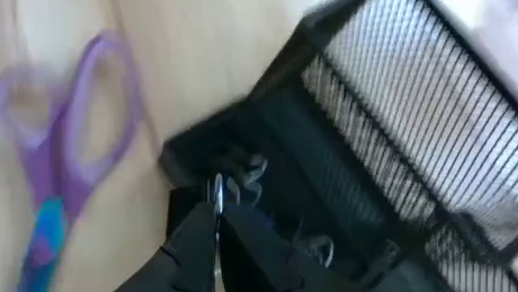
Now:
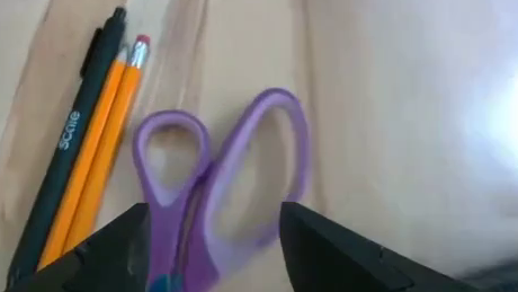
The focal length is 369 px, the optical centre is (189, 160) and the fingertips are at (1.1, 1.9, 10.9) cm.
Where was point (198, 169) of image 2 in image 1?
[54, 113]
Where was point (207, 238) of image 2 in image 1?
[75, 162]
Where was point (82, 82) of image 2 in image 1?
out of view
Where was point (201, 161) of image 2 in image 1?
[54, 106]
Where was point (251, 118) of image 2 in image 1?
[88, 63]
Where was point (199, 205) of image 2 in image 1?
[63, 138]
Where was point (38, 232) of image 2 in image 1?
out of view
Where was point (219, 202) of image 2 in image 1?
[78, 133]
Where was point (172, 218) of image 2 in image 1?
[42, 154]
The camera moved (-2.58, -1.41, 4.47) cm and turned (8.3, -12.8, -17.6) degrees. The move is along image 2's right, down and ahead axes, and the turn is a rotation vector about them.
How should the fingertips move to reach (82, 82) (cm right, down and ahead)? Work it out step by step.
Same point in image 1: out of view, so can't triangulate
Depth by eye ≈ 16.4 cm
Right of the camera = (x − centre x) × depth ÷ focal length = (82 − 189) × 16.4 ÷ 369 = -4.8 cm
Down from the camera = (y − centre y) × depth ÷ focal length = (82 − 160) × 16.4 ÷ 369 = -3.5 cm
From the fingertips = (right, down, depth) − fingertips = (-4.8, -3.5, 16.4) − (1.1, 1.9, 10.9) = (-5.9, -5.4, 5.5) cm
If I closed now, would that point be between the fingertips? no
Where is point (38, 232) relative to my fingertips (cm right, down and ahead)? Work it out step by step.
Same point in image 1: out of view, so can't triangulate
Depth by eye ≈ 13.9 cm
Right of the camera = (x − centre x) × depth ÷ focal length = (38 − 189) × 13.9 ÷ 369 = -5.7 cm
Down from the camera = (y − centre y) × depth ÷ focal length = (232 − 160) × 13.9 ÷ 369 = 2.7 cm
From the fingertips = (right, down, depth) − fingertips = (-5.7, 2.7, 13.9) − (1.1, 1.9, 10.9) = (-6.8, 0.8, 3.0) cm
If I closed now, would that point be between the fingertips? no
